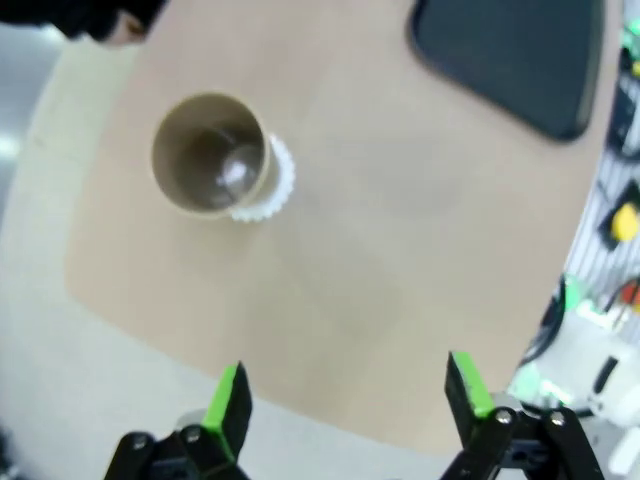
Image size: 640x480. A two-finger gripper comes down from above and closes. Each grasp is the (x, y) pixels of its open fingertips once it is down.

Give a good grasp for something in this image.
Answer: [[213, 87], [265, 190]]

